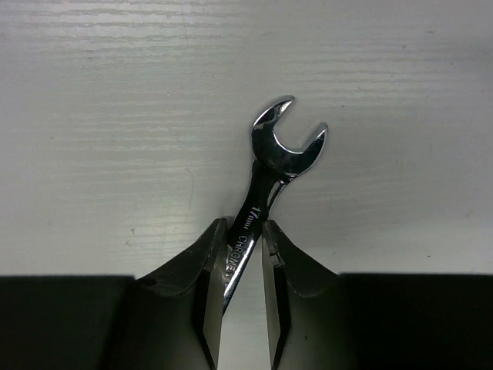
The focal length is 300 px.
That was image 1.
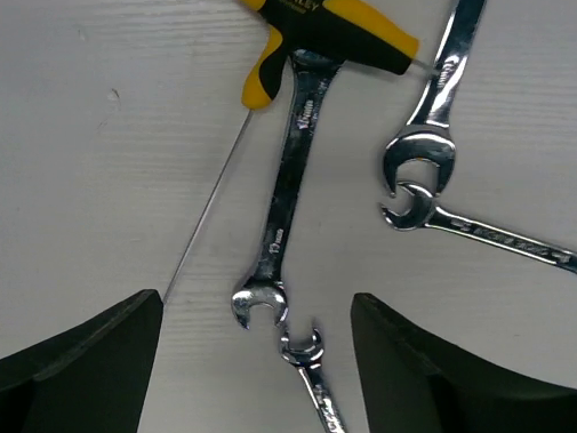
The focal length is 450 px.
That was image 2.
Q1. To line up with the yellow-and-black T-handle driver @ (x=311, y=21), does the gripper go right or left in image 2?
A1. Right

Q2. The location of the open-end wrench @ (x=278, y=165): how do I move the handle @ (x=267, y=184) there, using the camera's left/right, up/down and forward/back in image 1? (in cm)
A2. Right by 0.5 cm, up by 0.9 cm, back by 0.3 cm

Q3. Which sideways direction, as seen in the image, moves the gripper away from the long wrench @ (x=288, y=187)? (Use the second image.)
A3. Left

